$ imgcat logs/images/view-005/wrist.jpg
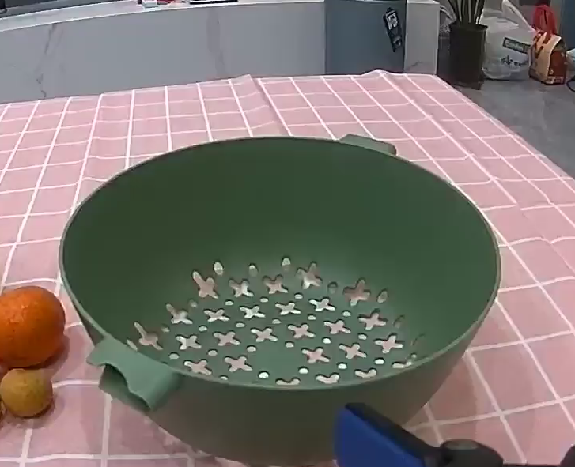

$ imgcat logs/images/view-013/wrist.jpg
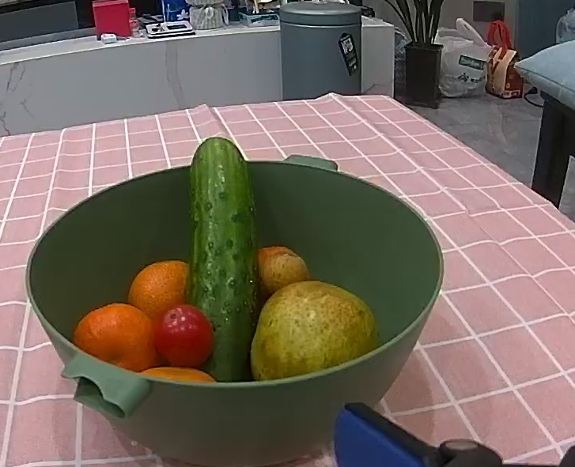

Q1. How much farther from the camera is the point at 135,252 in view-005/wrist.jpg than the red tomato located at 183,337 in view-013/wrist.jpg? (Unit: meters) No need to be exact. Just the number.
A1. 0.04

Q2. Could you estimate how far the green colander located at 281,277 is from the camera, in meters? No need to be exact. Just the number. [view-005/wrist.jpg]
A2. 0.35

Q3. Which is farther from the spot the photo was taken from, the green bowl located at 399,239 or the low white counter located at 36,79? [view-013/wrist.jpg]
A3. low white counter

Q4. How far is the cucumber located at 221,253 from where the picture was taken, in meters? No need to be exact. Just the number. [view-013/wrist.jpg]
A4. 0.29

